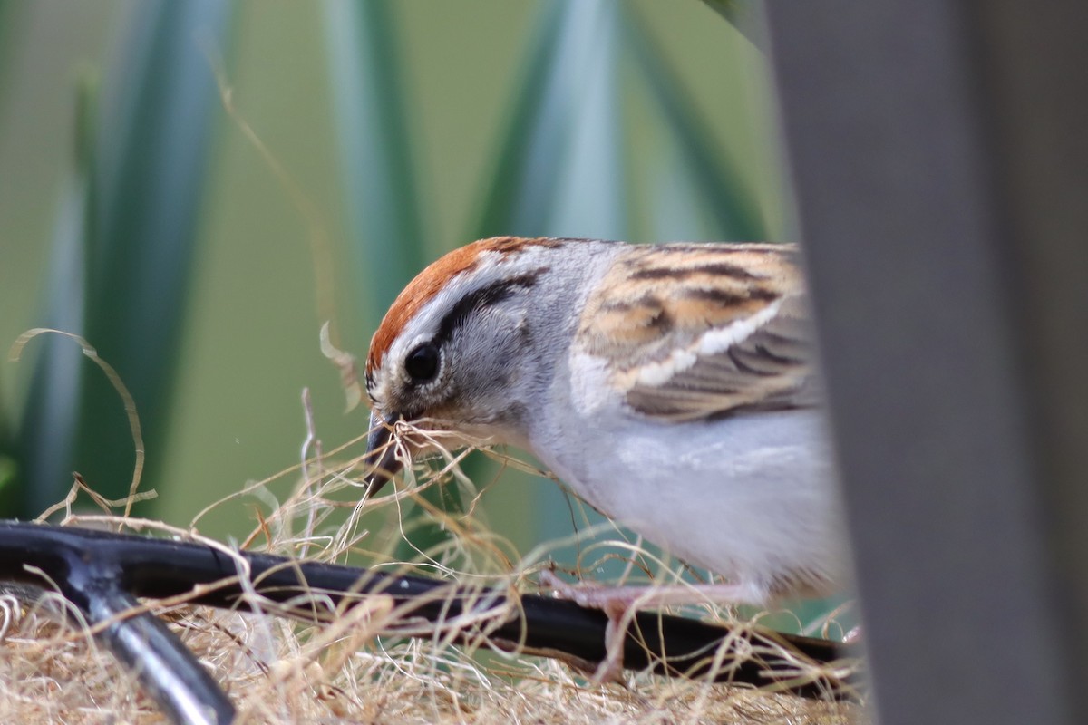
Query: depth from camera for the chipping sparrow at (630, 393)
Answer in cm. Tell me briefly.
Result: 17.9 cm from the camera.
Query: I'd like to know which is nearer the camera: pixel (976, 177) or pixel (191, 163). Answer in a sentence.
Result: Pixel (976, 177) is the nearer one.
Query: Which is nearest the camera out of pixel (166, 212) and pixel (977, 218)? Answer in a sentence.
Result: That's pixel (977, 218).
